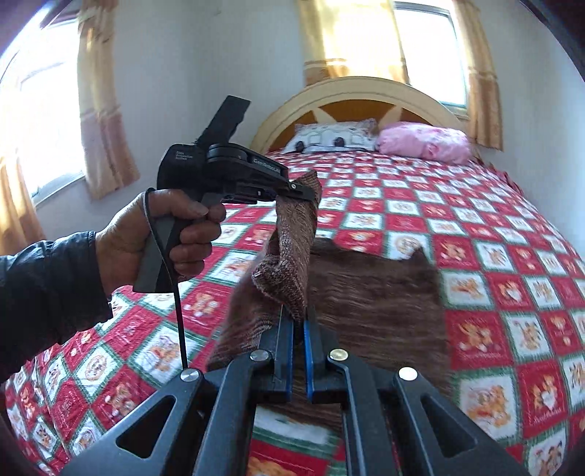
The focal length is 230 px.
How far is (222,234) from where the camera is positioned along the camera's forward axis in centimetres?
47.9

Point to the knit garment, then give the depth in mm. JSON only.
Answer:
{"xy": [376, 293], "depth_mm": 259}

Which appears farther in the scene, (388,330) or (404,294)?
(404,294)

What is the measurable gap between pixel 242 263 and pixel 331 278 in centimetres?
16.5

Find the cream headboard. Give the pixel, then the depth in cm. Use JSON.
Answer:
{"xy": [366, 95], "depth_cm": 123.7}

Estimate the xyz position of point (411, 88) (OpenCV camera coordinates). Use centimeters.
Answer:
(79.8, -112.1, 107.7)

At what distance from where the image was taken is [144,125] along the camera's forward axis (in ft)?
4.039

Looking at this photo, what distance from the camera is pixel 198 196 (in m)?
0.175

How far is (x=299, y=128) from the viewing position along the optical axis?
1517 millimetres

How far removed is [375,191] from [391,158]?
21.78 inches

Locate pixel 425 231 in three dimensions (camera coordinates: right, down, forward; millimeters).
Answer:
(259, -40, 391)

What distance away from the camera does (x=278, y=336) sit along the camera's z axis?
9.7 cm

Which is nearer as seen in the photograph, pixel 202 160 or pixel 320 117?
pixel 202 160

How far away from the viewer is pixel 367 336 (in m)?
0.210

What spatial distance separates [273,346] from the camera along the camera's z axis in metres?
0.090

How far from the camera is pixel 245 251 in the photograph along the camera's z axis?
0.412 m

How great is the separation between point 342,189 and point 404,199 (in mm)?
190

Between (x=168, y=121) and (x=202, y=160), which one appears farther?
(x=168, y=121)

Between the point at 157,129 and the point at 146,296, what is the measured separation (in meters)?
1.695
